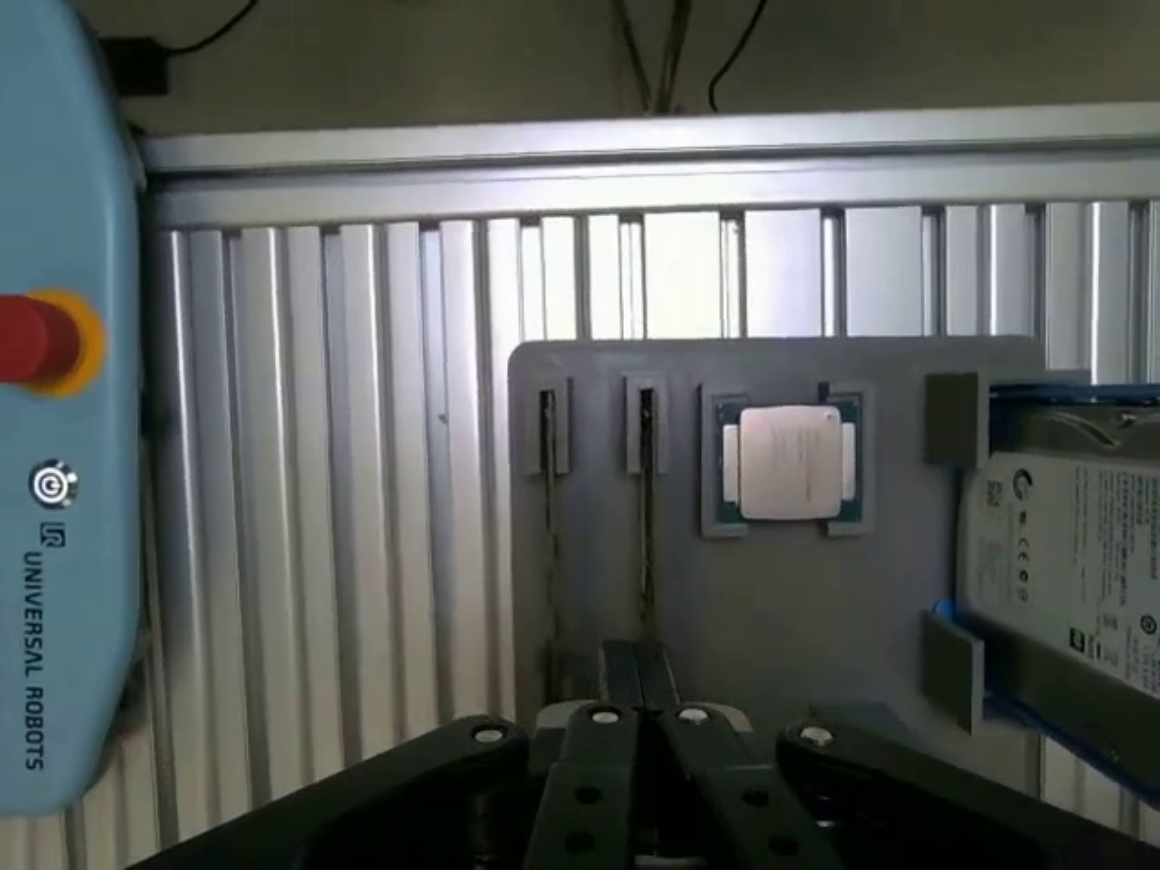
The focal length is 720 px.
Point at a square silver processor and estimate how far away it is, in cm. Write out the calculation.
Position in the image: (791, 463)
Edges: (736, 463), (849, 463)
Apparent size = 849 - 736 = 113 px
Physical size ≈ 4.2 cm
Distance from the camera = focal length × physical size / apparent size = 720 × 4.2 / 113 = 26.8 cm
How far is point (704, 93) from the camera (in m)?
1.091
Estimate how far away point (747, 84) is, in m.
1.075
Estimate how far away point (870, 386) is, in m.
0.265
